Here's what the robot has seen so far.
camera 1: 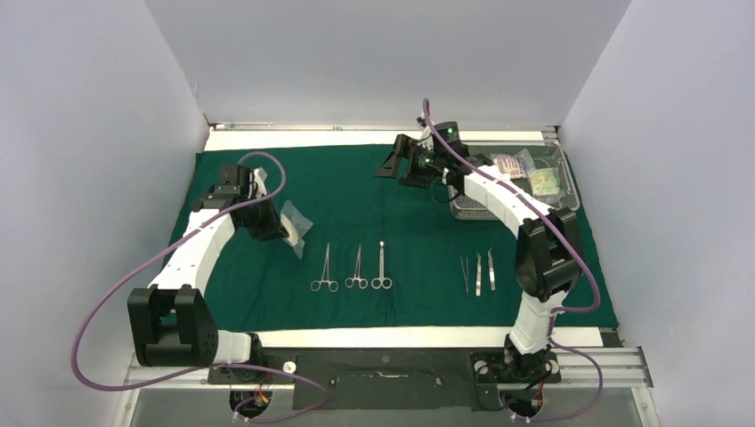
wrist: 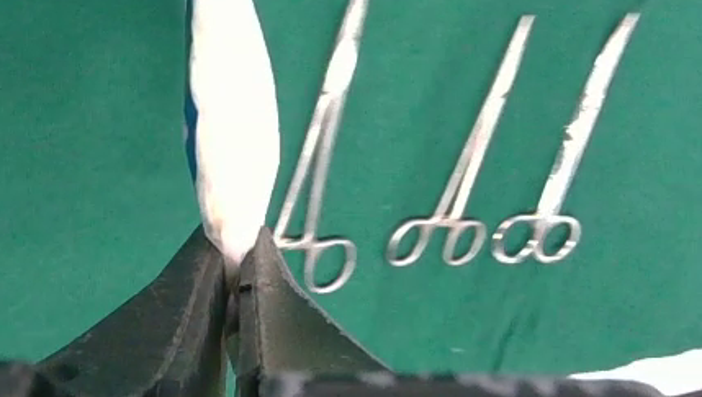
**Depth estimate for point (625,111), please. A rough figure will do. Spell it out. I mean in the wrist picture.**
Thirty-eight centimetres

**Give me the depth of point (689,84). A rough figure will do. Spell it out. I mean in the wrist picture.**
Thirty-nine centimetres

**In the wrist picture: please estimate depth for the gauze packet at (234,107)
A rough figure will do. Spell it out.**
Eleven centimetres

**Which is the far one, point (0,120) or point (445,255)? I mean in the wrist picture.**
Point (445,255)

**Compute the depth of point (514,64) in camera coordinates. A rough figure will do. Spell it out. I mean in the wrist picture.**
Thirty-two centimetres

